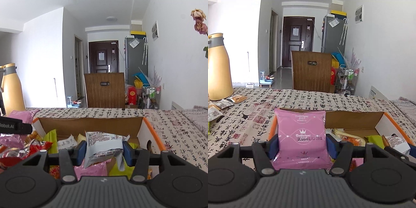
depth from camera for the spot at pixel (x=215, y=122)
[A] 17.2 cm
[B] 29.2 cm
B
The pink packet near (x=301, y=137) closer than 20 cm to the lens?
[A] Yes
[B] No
A
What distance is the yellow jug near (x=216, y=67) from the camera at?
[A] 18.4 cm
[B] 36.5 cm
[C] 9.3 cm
B
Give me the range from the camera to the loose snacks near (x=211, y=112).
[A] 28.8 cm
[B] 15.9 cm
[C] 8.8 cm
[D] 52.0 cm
A
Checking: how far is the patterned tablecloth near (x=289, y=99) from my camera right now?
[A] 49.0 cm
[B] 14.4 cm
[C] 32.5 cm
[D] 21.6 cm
A
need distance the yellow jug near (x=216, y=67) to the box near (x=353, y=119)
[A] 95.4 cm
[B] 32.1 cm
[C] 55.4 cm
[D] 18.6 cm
C
